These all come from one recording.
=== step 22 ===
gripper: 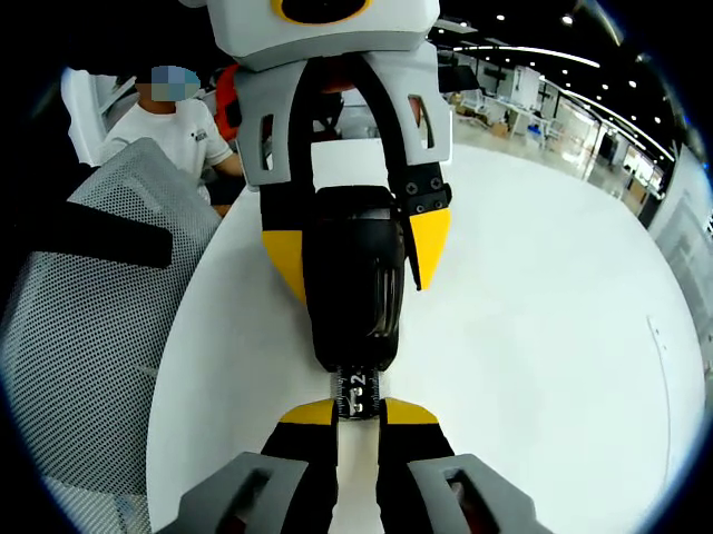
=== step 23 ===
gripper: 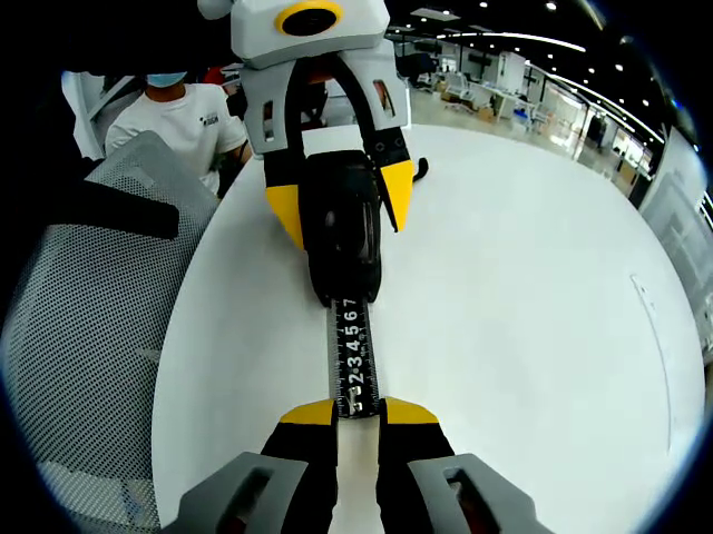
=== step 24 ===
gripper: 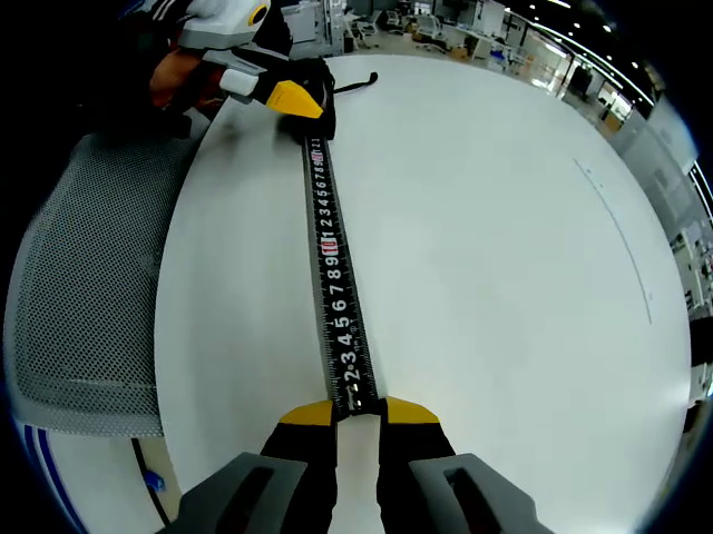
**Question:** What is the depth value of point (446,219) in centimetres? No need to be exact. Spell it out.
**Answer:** Seventeen centimetres

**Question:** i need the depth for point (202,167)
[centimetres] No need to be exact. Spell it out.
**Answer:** Twenty-one centimetres

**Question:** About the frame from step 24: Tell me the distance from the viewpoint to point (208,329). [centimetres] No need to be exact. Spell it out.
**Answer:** Fifteen centimetres

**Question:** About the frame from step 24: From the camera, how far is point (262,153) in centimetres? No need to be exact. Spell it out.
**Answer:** Twenty-one centimetres

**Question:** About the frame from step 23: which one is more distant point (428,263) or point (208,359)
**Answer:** Point (428,263)

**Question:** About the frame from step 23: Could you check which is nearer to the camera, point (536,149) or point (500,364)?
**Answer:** Point (500,364)

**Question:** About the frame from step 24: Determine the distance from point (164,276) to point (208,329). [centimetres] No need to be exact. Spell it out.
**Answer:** Eight centimetres

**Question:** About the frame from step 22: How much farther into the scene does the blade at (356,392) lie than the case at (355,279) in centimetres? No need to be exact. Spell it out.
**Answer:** Three centimetres

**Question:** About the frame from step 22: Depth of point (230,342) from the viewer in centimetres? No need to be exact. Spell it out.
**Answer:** Fifteen centimetres

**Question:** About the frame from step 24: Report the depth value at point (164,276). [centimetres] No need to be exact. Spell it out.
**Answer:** Sixteen centimetres

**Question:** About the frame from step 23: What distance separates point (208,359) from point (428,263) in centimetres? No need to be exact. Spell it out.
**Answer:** Nineteen centimetres

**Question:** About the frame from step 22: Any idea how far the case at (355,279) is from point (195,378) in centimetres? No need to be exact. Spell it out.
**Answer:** Fifteen centimetres

